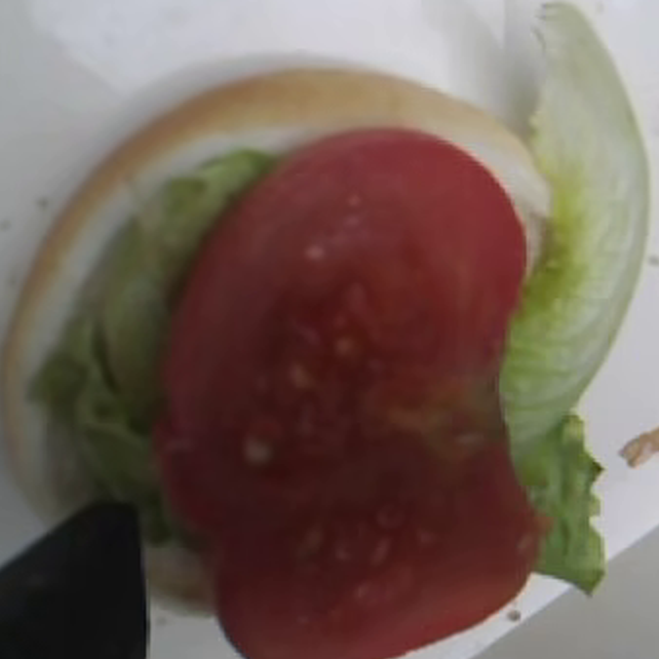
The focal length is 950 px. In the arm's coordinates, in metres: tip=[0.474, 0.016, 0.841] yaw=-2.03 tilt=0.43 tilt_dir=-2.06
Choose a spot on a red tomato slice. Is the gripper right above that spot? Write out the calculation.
Red tomato slice: at (332, 422)
Where the gripper would land: (365, 486)
Error right in the picture ≈ -0.005 m
Error up in the picture ≈ 0.012 m
Picture right, in the arm's axes = (cos(yaw), sin(yaw)) = (cos(-2.03), sin(-2.03)) = (-0.443, -0.896)
Picture up, in the arm's axes = (-sin(yaw), cos(yaw)) = (0.896, -0.443)
Move = error right × picture right + error up × picture up = -0.005 × (-0.443, -0.896) + 0.012 × (0.896, -0.443) = (0.013, -0.001) m
Target = tip + move = (0.474, 0.016) + (0.013, -0.001) = (0.487, 0.015) m
Distance to move = √(0.013² + (-0.001)²) = 0.013 m
Lined up (within 0.02 m)? 0.013 < 0.02, so yes
